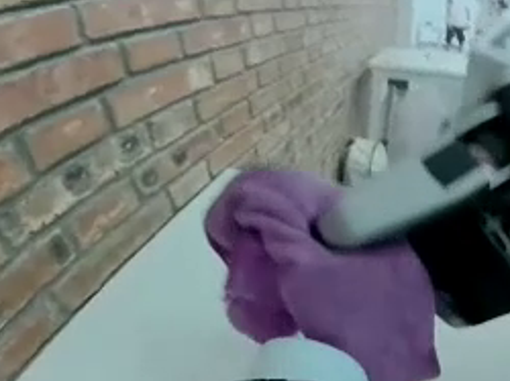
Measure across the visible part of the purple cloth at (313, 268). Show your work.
Physical size ≈ 12.7 cm
Edge pixels: (206, 228), (433, 314)
Size in pixels = √((433 − 206)² + (314 − 228)²) = 243 px
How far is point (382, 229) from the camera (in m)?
0.124
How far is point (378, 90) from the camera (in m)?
1.731
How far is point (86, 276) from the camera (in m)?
0.386
